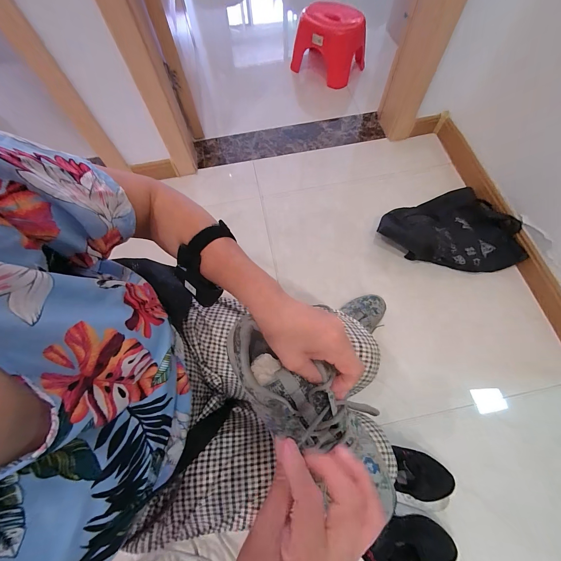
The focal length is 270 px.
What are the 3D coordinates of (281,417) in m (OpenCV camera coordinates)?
(0.001, 0.148, 0.293)

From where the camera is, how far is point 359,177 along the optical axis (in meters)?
1.055

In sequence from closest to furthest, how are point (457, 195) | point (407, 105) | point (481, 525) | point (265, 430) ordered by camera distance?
point (265, 430)
point (481, 525)
point (457, 195)
point (407, 105)

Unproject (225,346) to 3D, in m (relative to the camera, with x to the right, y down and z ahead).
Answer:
(-0.086, 0.103, 0.423)

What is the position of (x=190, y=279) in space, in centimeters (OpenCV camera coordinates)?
(-12.2, -0.1, 36.7)

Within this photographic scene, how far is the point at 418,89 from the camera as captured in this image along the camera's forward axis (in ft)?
3.390

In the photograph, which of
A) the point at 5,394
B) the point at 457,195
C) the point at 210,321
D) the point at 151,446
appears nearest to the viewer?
the point at 5,394

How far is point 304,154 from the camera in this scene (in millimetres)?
1099

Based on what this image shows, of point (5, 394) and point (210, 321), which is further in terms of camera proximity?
point (210, 321)

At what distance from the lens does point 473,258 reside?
32.66 inches

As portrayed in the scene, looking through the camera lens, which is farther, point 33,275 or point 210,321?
point 210,321

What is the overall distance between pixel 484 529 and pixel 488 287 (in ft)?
2.037

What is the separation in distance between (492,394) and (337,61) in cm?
143.4

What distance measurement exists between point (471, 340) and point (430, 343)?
0.111 m

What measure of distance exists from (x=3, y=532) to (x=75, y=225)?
23.4 cm

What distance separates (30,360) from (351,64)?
1593mm

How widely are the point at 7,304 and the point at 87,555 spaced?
8.72 inches

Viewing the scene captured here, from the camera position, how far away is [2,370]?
0.193 m

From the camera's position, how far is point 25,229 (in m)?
0.220

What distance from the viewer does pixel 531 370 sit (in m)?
0.737

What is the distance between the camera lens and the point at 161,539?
350mm

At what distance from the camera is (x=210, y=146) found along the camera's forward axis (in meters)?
1.138

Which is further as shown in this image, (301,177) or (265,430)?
(301,177)
